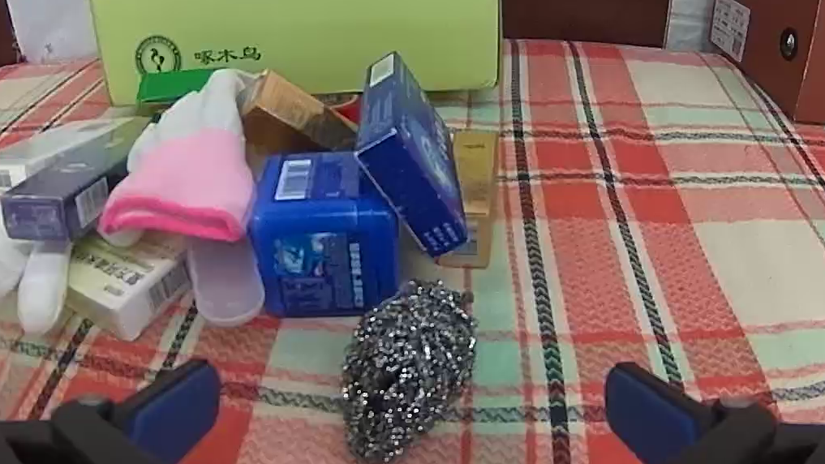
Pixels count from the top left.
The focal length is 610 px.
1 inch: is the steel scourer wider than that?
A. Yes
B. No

A.

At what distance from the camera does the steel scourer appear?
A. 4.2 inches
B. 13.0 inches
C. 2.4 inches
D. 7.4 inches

D.

